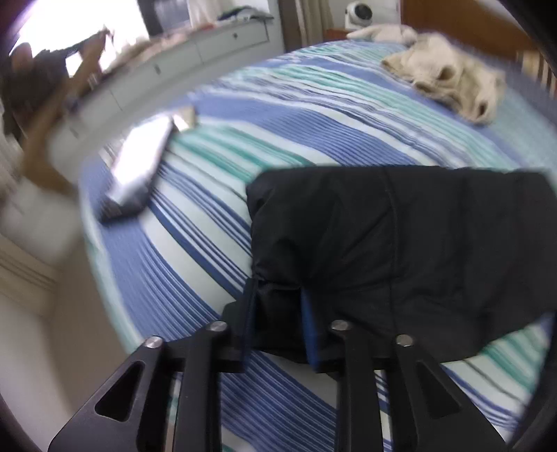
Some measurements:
Tell me the distance between the camera and the point at [250, 53]. [mm] approx. 1193 millimeters
How far back is the point at [153, 145] relative to the point at [286, 314], as seen by the camera, in mm? approx. 96 millimeters
depth check: the point at [413, 345] vs the point at [419, 276], which is farther the point at [419, 276]
Can you tell how far the point at [355, 296] is from the camera, in mm? approx. 118 millimeters
So how far away from us is the point at [428, 291] in this picture, in mm? approx. 109 millimeters
